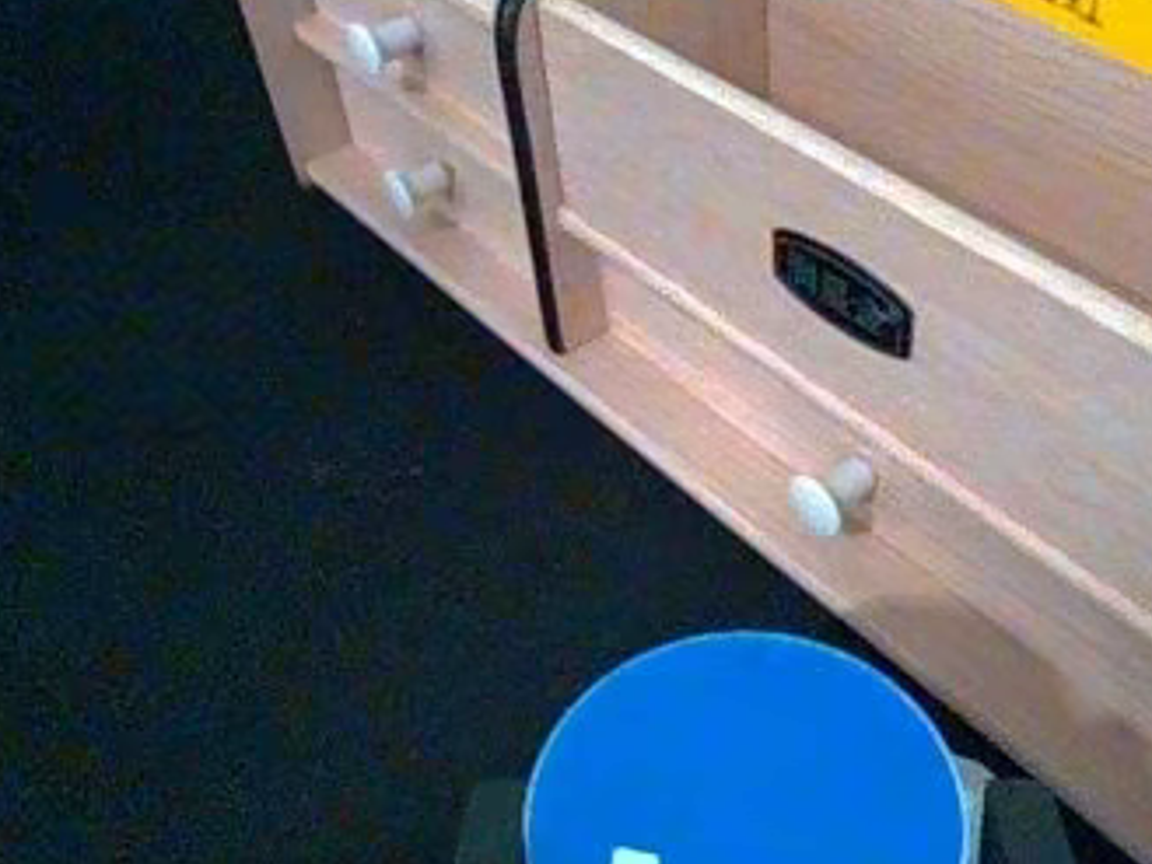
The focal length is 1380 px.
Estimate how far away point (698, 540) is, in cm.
27.3
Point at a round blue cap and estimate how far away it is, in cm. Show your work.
Location: (747, 823)
Edge pixels: (526, 834), (968, 834)
Apparent span = 968 - 526 = 442 px
Physical span: about 4.7 cm
Distance from the camera = focal length * physical span / apparent span = 1380 * 4.7 / 442 = 14.7 cm
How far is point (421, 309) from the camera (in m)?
0.329
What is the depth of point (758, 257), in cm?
23.0
